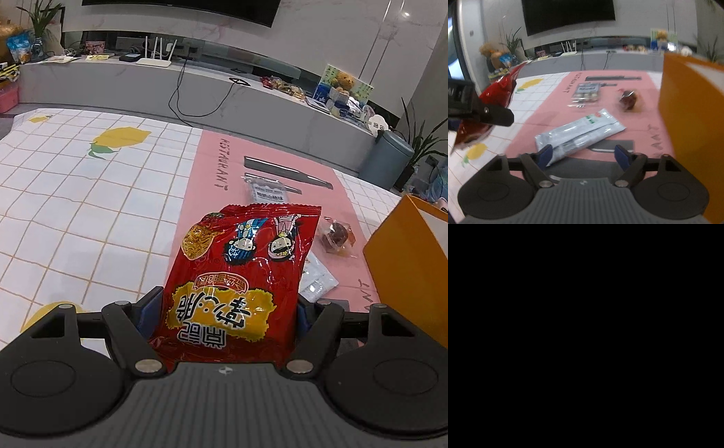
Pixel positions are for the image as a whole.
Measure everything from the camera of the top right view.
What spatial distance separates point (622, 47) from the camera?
4.630 feet

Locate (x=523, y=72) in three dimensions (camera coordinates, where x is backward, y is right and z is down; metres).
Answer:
(-1.595, -0.851, -0.604)

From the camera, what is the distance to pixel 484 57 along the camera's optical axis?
1.757 meters

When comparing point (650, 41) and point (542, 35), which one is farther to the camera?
point (542, 35)

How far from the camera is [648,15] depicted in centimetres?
102.7

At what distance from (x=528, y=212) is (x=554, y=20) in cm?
173.8

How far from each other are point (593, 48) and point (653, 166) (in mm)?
1651

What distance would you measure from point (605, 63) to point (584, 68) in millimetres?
247

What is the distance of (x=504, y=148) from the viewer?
190 millimetres

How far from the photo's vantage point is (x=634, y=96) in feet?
0.693

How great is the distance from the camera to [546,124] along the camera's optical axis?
0.232m

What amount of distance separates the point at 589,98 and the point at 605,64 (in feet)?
3.909

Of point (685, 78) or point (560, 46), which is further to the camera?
point (560, 46)

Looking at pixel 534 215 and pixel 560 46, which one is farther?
pixel 560 46

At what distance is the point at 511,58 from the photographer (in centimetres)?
160.0

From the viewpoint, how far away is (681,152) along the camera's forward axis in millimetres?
125

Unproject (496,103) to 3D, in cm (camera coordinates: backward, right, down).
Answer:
(-10.6, -8.6, -1.2)
